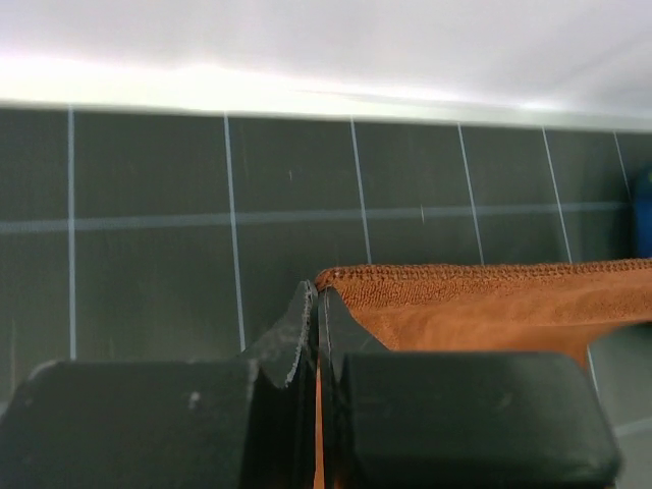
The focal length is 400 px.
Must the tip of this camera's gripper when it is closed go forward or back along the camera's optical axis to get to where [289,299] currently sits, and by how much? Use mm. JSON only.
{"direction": "forward", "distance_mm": 145}

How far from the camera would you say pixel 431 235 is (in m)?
0.342

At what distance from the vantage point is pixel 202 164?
294 millimetres

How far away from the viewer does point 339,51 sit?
0.937 feet

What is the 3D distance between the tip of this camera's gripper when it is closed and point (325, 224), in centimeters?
16.9

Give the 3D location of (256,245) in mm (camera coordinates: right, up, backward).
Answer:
(-52, 1, -295)

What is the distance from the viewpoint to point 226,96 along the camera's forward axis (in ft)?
1.005

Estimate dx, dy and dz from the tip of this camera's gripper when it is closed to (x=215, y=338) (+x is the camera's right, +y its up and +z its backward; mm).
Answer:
(-73, -45, -124)

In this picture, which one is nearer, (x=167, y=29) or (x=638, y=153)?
(x=167, y=29)

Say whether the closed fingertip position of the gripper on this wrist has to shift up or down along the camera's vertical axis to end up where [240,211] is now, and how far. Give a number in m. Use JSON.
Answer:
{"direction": "up", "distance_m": 0.044}

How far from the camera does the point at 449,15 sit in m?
0.264

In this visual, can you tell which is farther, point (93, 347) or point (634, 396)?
point (634, 396)

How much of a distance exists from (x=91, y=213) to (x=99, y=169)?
0.031 metres

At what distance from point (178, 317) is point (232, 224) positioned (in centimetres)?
7.5

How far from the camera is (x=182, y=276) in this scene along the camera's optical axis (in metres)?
0.275

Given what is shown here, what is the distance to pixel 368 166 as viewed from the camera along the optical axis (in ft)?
1.102

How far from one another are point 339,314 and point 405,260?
0.751ft

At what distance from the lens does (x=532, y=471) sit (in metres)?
0.029

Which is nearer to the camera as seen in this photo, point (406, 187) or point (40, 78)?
point (40, 78)

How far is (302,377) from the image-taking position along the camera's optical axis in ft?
0.210

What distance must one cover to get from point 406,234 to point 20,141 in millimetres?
285

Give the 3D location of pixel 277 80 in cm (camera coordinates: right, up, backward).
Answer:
(-3.9, 12.9, -31.1)

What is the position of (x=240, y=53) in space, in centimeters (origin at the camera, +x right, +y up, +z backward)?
(-6.0, 13.4, -27.5)

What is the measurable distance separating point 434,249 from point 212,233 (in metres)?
0.182

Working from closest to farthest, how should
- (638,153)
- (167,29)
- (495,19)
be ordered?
(167,29) → (495,19) → (638,153)

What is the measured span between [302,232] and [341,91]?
0.126m

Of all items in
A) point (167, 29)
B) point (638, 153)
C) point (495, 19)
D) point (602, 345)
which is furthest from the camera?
point (638, 153)
